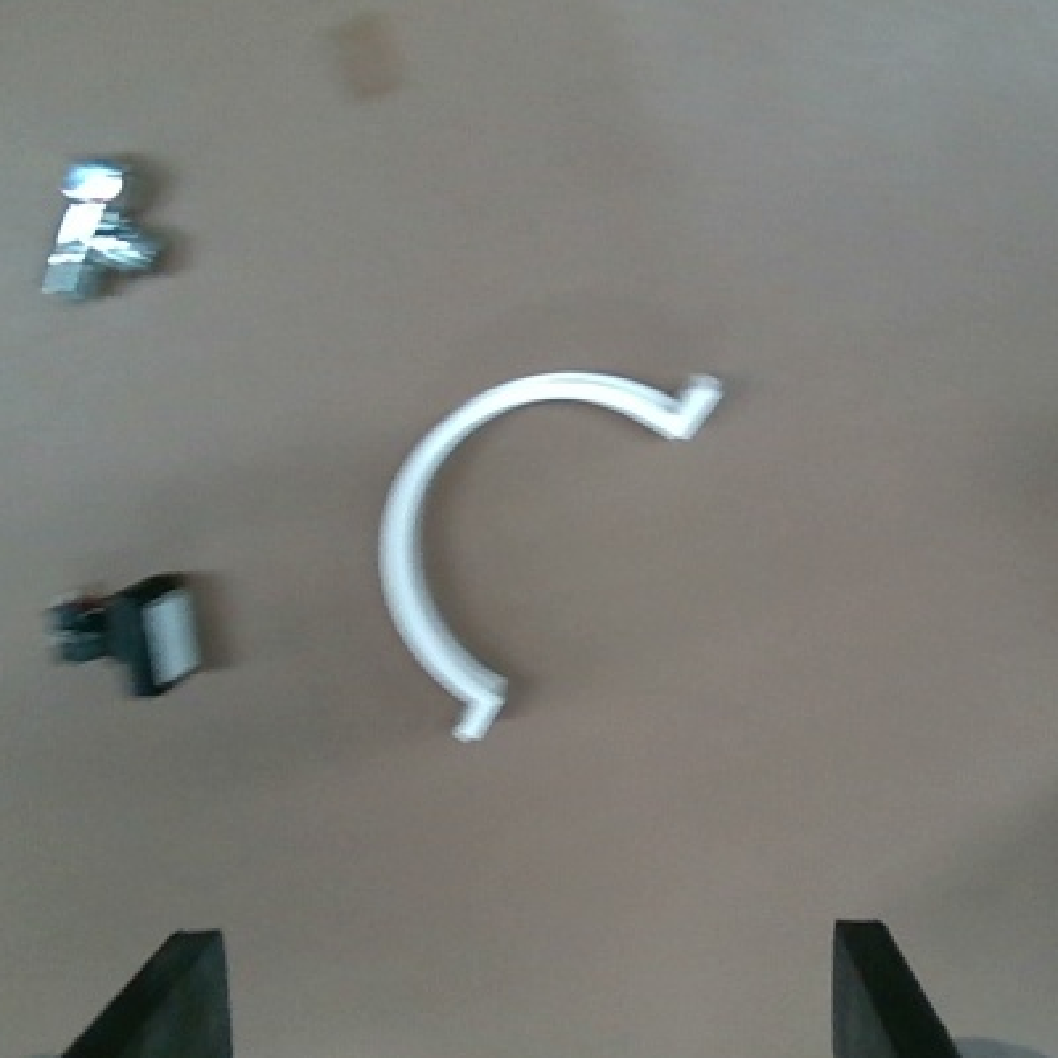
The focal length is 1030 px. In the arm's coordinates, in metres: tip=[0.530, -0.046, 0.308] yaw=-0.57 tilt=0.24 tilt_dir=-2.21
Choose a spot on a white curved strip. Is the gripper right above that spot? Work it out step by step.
White curved strip: at (477, 686)
Where the gripper would land: (588, 474)
Gap right in the picture ≈ -0.052 m
Gap up in the picture ≈ -0.093 m
Picture right, in the arm's axes = (cos(yaw), sin(yaw)) = (cos(-0.57), sin(-0.57)) = (0.842, -0.540)
Picture up, in the arm's axes = (-sin(yaw), cos(yaw)) = (0.540, 0.842)
Move = gap right × picture right + gap up × picture up = -0.052 × (0.842, -0.540) + (-0.093) × (0.540, 0.842) = (-0.094, -0.050) m
Goal = tip + move = (0.530, -0.046) + (-0.094, -0.050) = (0.436, -0.096) m
Length of the move = √((-0.094)² + (-0.050)²) = 0.106 m
Lined up (within 0.02 m)? 0.106 ≥ 0.02, so no
